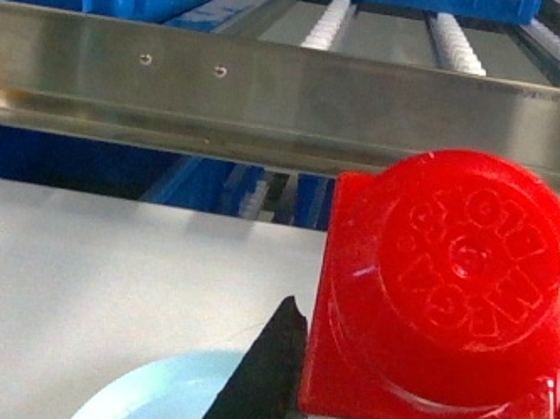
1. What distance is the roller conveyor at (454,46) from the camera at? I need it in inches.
28.0 inches
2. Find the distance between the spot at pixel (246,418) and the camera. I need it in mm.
73 millimetres
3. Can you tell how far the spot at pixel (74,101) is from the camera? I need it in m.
0.536 metres
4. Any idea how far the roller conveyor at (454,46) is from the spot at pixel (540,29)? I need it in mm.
267 millimetres
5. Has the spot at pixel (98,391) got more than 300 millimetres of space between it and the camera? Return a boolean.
True
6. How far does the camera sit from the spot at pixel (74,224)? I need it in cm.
58.9 centimetres
